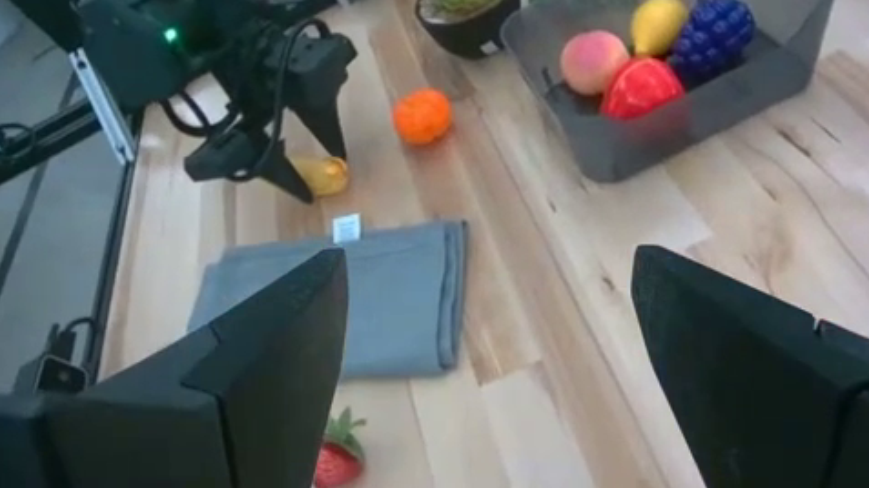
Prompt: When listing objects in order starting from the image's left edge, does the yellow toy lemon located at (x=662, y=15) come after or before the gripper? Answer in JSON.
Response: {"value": "after"}

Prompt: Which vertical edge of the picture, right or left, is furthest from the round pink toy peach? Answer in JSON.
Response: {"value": "left"}

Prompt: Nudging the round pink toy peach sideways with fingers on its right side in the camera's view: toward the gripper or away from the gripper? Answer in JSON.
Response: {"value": "toward the gripper"}

